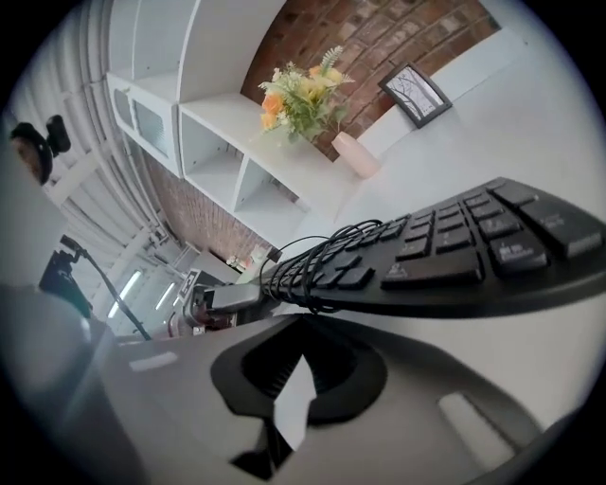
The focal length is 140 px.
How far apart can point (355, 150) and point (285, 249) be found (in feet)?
1.292

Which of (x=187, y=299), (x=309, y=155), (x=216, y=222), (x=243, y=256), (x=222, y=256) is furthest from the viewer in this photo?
(x=222, y=256)

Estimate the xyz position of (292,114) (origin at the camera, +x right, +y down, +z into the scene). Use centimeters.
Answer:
(-2.1, -22.1, 19.8)

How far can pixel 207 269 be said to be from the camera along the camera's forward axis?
205.2cm

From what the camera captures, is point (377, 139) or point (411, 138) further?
point (377, 139)

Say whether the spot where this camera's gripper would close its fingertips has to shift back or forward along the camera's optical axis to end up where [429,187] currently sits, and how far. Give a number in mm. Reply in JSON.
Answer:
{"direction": "forward", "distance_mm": 43}

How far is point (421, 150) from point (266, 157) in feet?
1.022

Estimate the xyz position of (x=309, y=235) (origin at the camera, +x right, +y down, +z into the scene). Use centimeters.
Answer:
(1.5, -2.1, 41.5)

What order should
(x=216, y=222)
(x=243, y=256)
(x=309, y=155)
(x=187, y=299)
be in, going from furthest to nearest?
1. (x=243, y=256)
2. (x=216, y=222)
3. (x=309, y=155)
4. (x=187, y=299)

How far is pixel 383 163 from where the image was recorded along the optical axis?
0.298 m

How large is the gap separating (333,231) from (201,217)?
1.614 metres

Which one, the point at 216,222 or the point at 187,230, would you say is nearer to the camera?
the point at 216,222

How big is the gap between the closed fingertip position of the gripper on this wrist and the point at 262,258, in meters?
1.069

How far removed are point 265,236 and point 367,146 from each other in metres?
0.444

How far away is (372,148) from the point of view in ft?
1.122

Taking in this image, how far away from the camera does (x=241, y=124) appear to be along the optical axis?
0.273 metres

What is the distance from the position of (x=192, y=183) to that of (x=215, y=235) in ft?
4.380

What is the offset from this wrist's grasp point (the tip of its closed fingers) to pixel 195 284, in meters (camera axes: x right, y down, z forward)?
(-0.162, 0.012, 0.081)

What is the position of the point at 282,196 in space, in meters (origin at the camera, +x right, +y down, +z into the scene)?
(-0.093, -0.201, 0.606)

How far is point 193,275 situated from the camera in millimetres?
204

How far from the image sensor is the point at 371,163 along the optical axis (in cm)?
28.5

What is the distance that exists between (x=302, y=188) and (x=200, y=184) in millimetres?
398

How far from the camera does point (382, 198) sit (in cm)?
23.0

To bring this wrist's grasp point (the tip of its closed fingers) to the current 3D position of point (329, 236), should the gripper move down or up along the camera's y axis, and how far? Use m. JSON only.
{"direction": "up", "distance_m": 0.067}

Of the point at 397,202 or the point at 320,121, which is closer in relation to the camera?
the point at 397,202

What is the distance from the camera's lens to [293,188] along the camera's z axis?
0.293 metres

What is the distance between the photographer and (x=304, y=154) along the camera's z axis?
35.3cm
